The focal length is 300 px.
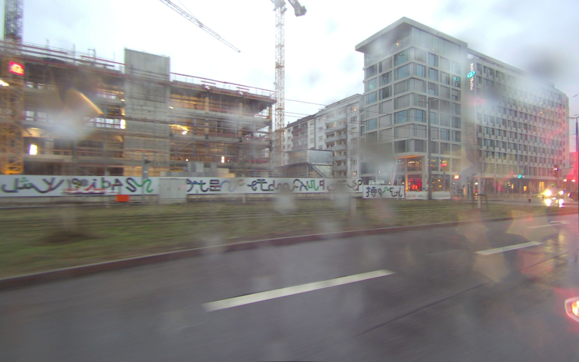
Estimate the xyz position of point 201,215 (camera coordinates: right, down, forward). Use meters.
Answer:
(-4.65, 1.60, 15.28)

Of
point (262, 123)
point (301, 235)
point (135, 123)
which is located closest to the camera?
point (301, 235)

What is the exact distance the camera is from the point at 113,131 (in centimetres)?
3750

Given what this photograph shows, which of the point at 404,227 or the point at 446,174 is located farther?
the point at 446,174

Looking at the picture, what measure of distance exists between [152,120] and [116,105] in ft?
15.9

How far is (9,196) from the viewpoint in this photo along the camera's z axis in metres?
28.7

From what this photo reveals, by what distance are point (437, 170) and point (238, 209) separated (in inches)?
2337

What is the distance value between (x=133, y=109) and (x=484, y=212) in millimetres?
41604

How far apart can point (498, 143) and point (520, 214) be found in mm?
76433

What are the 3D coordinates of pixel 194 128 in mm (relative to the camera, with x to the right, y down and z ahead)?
(-17059, -9294, 52107)

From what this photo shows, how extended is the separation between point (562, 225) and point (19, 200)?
4092 cm

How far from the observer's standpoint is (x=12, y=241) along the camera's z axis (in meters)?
7.64

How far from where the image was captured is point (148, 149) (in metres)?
39.5

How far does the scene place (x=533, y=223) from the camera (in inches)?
451

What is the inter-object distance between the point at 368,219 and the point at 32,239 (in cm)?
1094

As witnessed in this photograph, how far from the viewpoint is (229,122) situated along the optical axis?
46.3m

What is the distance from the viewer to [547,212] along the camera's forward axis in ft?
49.7

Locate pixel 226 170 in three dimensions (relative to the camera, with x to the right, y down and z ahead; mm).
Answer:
(-8608, -1567, 39517)

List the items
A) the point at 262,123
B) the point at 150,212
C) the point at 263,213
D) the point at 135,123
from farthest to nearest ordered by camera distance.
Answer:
1. the point at 262,123
2. the point at 135,123
3. the point at 150,212
4. the point at 263,213

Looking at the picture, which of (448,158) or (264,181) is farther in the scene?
(448,158)

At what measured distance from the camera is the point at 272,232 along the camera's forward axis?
865 centimetres

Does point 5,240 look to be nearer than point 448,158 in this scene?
Yes

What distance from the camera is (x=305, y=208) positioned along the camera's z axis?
20199 mm
